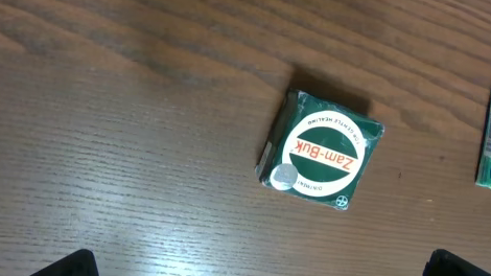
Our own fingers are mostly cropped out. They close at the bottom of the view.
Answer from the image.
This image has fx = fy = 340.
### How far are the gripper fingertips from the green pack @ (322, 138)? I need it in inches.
The green pack @ (322, 138) is 5.0 inches away.

